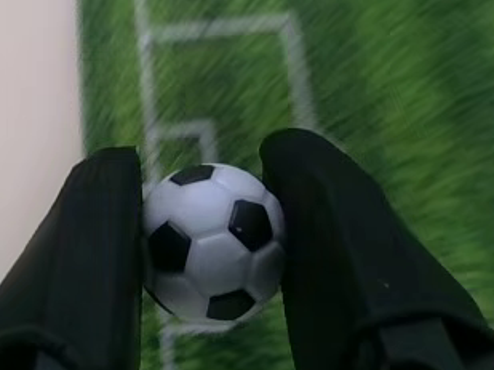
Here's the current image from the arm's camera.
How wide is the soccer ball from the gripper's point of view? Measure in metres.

It's about 0.018 m across.

